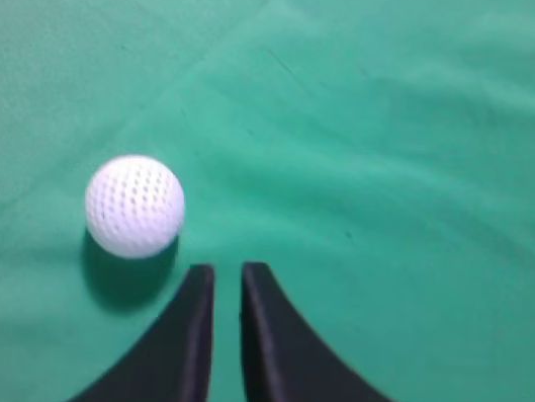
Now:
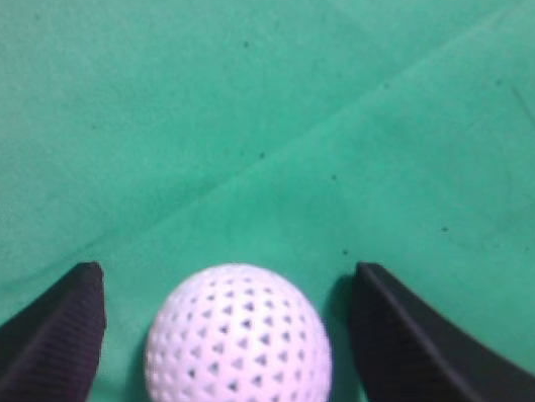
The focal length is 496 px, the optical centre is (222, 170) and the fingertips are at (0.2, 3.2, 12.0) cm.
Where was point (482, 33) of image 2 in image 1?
[246, 24]
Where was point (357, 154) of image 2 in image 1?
[194, 98]
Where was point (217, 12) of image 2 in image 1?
[104, 34]
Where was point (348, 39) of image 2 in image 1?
[177, 37]
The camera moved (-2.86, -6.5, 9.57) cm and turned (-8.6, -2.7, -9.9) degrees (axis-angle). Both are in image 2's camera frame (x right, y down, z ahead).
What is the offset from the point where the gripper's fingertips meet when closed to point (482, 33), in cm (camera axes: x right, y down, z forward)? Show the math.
Same point in image 1: (246, 24)
Lens distortion: small
With the camera's turn undone = (246, 24) rotated by (8.6, 2.7, 9.9) degrees = (305, -53)
Disparity in x = 305 - 482 = -177 px
Pixels from centre = 305 - 222 = 83 px
Depth = (focal length · move right - pixels from centre · move ahead) / disparity = (496 · (-2.86) - 83 · 9.57) / (-177) = (-1418.56 - 794.31) / (-177) = -2212.87 / (-177) = 12.5 cm
Right of the camera = (x - centre x) · depth / focal length = (482 - 222) · 12.5 / 496 = 6.6 cm
Down from the camera = (y - centre y) · depth / focal length = (33 - 170) · 12.5 / 496 = -3.5 cm
From the fingertips = (right, down, depth) - fingertips = (6.6, -3.5, 12.5) - (0.2, 3.2, 12.0) = (6.4, -6.7, 0.5) cm
Would closing now pinch that exact spot? no
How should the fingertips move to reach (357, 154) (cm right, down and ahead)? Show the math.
Same point in image 1: (194, 98)
Lens distortion: small
With the camera's turn undone = (194, 98) rotated by (8.6, 2.7, 9.9) degrees = (237, 18)
Disparity in y = 18 - 154 = -136 px
Pixels from centre = 18 - 170 = -152 px
Depth = (focal length · move down - pixels from centre · move ahead) / disparity = (496 · (-6.5) - (-152) · 9.57) / (-136) = (-3224 - (-1454.64)) / (-136) = -1769.36 / (-136) = 13.0 cm
Right of the camera = (x - centre x) · depth / focal length = (357 - 222) · 13.0 / 496 = 3.5 cm
Down from the camera = (y - centre y) · depth / focal length = (154 - 170) · 13.0 / 496 = -0.4 cm
From the fingertips = (right, down, depth) - fingertips = (3.5, -0.4, 13.0) - (0.2, 3.2, 12.0) = (3.3, -3.6, 1.0) cm
Would closing now pinch that exact spot? no
